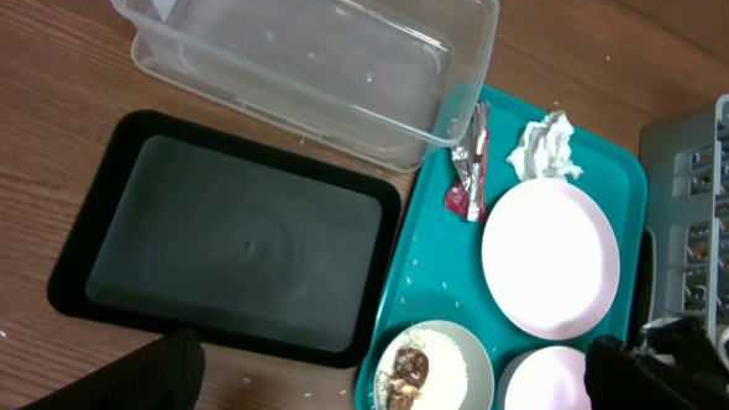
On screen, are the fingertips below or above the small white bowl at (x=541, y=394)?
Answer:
above
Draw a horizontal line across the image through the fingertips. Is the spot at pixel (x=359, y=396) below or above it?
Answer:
below
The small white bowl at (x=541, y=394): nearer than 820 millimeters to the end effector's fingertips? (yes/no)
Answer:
yes
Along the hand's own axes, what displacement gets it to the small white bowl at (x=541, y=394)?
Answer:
right: 163 millimeters, down: 310 millimeters and forward: 238 millimeters
